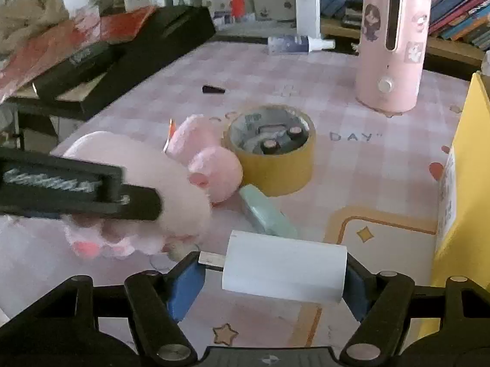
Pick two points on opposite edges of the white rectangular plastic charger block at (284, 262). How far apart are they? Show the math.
Physical size ≈ 2.2 cm
Endpoints: (280, 299), (288, 238)
Size in pixels = √((288 − 280)² + (299 − 238)²) = 62 px
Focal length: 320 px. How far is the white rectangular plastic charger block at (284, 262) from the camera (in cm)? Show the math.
Depth = focal length × physical size ÷ size in pixels = 320 × 2.2 ÷ 62 = 11.4 cm
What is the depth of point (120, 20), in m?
0.616
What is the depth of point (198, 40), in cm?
61.0
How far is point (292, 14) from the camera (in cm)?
67.9
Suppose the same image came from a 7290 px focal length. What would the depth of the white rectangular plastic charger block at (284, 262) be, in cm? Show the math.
Depth = focal length × physical size ÷ size in pixels = 7290 × 2.2 ÷ 62 = 258.7 cm
